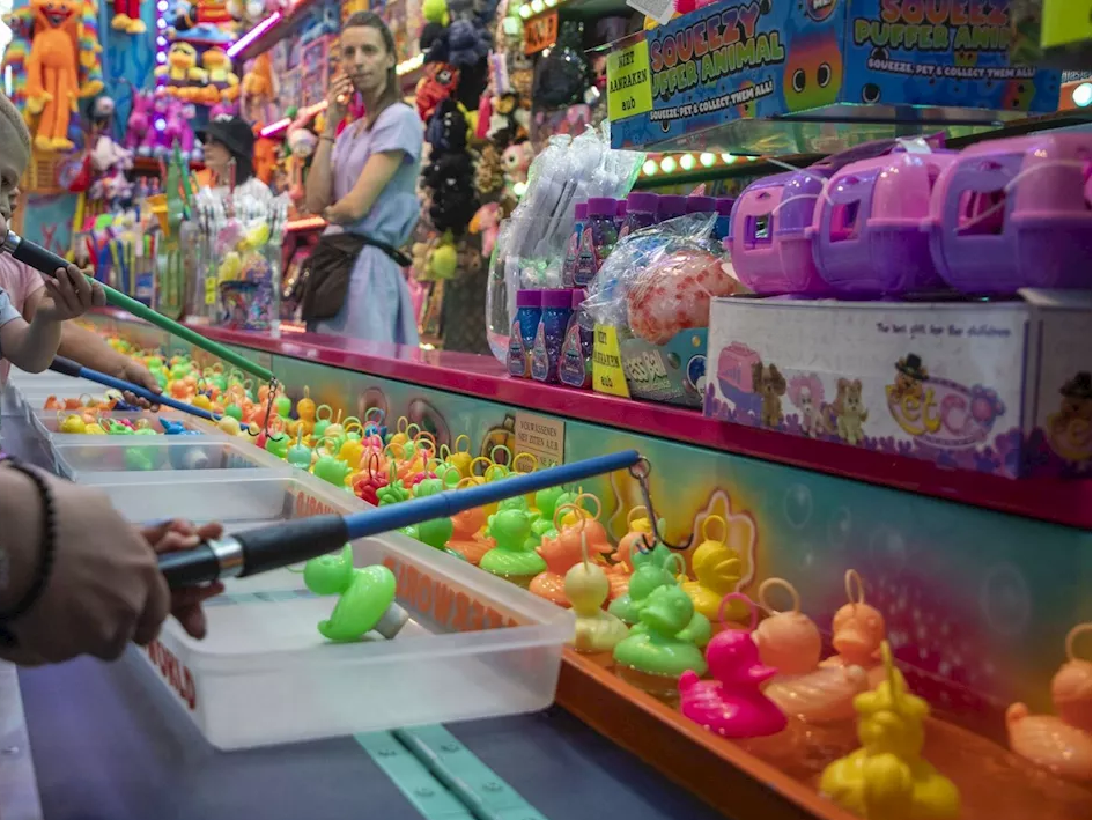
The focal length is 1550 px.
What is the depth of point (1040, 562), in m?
0.979
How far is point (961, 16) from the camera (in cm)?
123.6
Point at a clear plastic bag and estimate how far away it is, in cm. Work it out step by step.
Pixel: (661, 280)
Endpoints: (595, 322), (721, 246)
Apparent span = √((721 − 595)² + (322 − 246)²) = 147 px
Actual span ≈ 13.0 cm
Depth = focal length × actual span ÷ apparent span = 1550 × 13.0 ÷ 147 = 137.1 cm
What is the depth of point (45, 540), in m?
0.726
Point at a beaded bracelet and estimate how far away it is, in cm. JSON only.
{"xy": [42, 571], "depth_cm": 72.5}
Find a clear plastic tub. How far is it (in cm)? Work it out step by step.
Pixel: (327, 678)
Endpoints: (102, 487), (554, 673)
Apparent span = √((554 − 102)² + (673 − 487)²) = 489 px
Actual span ≈ 32.4 cm
Depth = focal length × actual span ÷ apparent span = 1550 × 32.4 ÷ 489 = 102.7 cm
